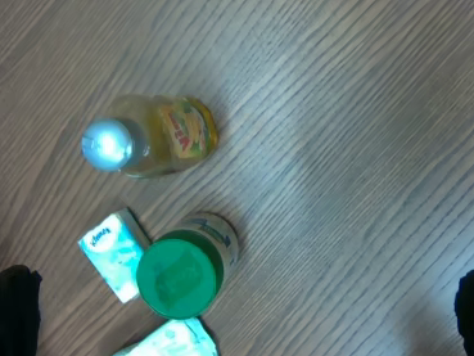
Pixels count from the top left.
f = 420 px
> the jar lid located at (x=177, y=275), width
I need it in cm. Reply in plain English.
Close to 6.4 centimetres.
